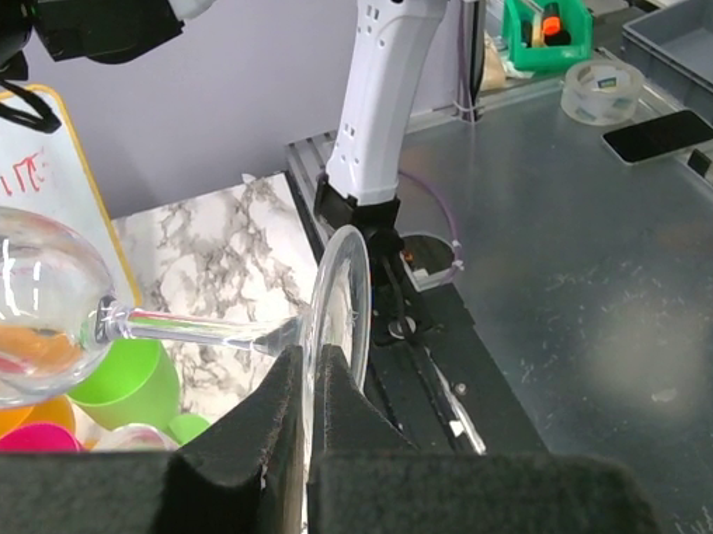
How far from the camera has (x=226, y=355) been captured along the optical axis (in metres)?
0.627

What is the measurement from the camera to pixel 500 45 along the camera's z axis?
977mm

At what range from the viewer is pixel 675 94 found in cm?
224.7

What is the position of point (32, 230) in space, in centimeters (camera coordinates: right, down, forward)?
(-11.0, -1.2, 18.3)

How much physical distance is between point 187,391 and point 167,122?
0.408 meters

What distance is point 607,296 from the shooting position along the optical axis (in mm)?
635

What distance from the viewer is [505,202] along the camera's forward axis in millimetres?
754

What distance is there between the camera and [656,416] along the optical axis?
532 mm

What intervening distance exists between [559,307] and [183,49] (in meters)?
0.579

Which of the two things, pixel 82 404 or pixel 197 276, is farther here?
pixel 197 276

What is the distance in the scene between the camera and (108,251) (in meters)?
0.632

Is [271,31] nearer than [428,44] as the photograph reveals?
No

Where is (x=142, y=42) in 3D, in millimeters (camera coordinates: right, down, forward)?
(-131, -137, 336)

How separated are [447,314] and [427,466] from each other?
61.1 centimetres

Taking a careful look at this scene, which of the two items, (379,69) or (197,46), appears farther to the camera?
(197,46)

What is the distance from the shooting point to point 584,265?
66.7 cm

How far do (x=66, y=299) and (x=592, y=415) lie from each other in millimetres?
507

